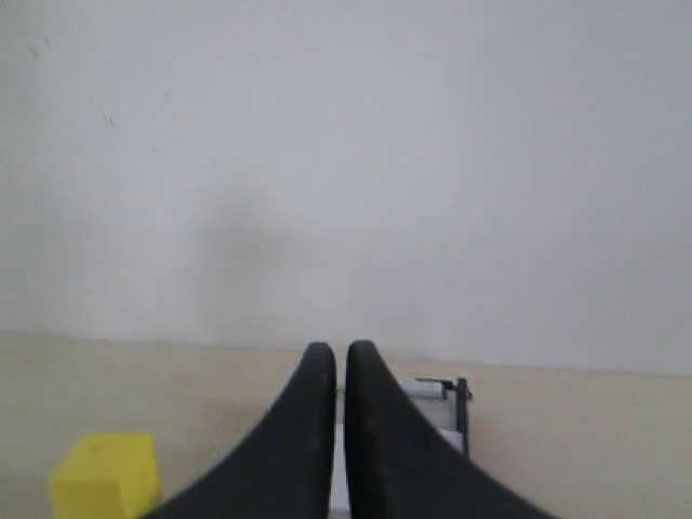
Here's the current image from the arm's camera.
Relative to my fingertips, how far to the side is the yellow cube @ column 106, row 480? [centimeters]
18 cm left, roughly.
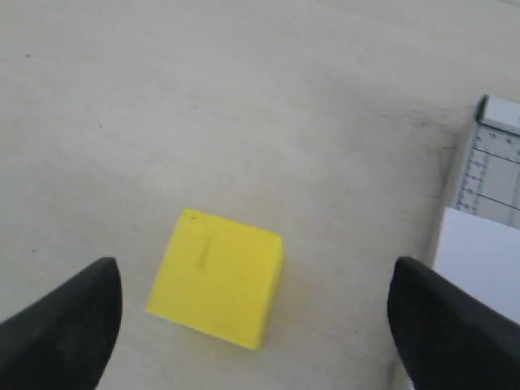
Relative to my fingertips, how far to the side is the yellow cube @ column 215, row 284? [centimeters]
2 cm left, roughly.
